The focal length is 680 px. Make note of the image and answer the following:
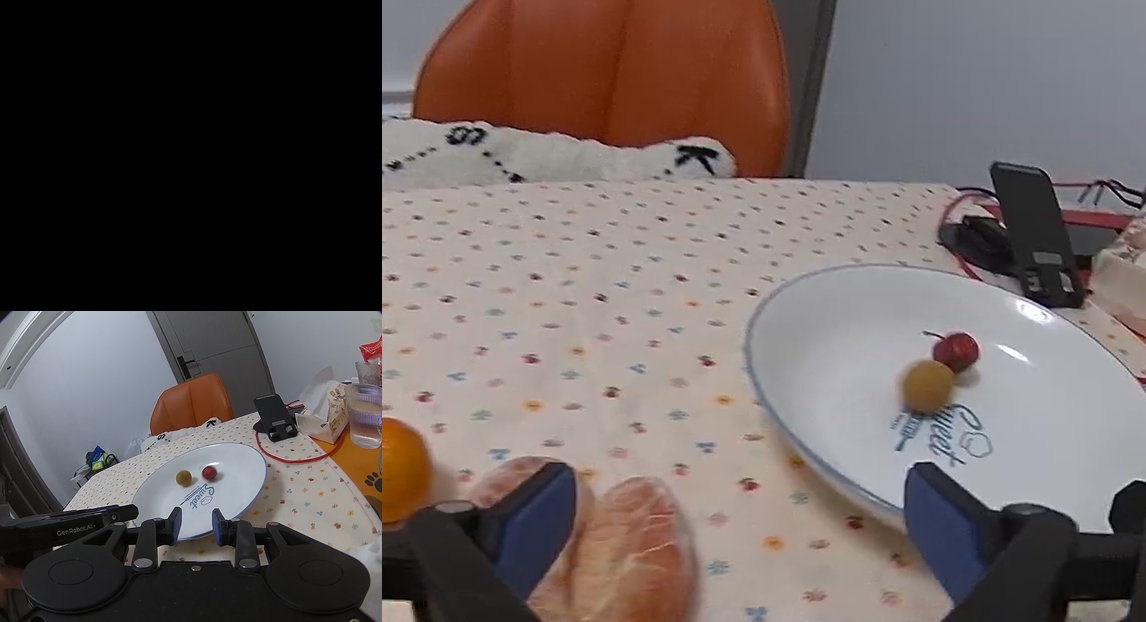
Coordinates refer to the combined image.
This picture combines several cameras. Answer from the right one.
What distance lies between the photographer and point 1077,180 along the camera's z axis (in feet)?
3.54

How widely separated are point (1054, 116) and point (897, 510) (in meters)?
1.09

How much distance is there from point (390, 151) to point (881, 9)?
1.26 meters

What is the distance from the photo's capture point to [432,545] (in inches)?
3.27

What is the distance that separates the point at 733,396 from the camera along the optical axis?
1.059 ft

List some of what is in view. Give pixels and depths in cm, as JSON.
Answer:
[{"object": "peeled orange segments", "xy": [640, 557], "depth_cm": 21.0}, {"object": "flower-print table", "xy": [531, 325], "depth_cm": 34.3}]

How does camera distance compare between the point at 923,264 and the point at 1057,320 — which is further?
the point at 923,264

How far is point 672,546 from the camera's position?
21.2 centimetres

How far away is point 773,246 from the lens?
0.48 metres

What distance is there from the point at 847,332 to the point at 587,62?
61.3 centimetres

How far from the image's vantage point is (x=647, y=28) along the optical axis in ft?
2.60

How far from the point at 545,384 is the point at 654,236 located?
6.97 inches

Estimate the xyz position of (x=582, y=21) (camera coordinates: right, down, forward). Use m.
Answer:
(-0.228, -0.367, 0.785)

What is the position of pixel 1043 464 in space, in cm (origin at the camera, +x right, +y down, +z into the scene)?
(13.5, 7.3, 30.2)

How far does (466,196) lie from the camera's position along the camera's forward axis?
0.47 m

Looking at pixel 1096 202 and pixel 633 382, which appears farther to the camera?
pixel 1096 202

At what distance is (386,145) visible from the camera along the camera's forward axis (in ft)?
2.30

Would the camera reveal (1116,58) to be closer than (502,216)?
No
